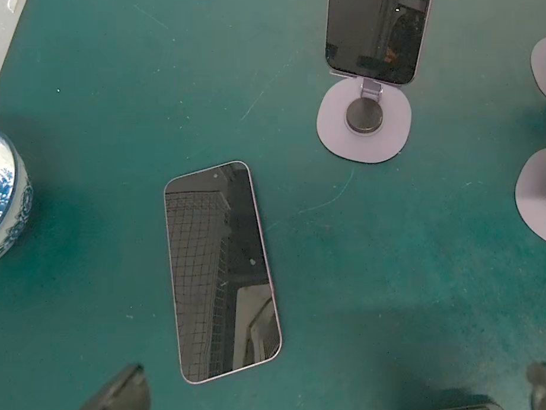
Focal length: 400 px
The depth of the point at (277, 192) is 13 in.
The phone at pixel (222, 270) lies at a distance from the point at (434, 309) of about 6 in.
The 3D distance between the point at (167, 31) and the point at (91, 43) comes to 3 in.
Measured from the camera, the point at (434, 309) is 11 in away.
Between the point at (134, 8) and the point at (273, 184), the greater distance from the camera belongs to the point at (134, 8).
The depth of the phone at pixel (222, 270) is 12 in.
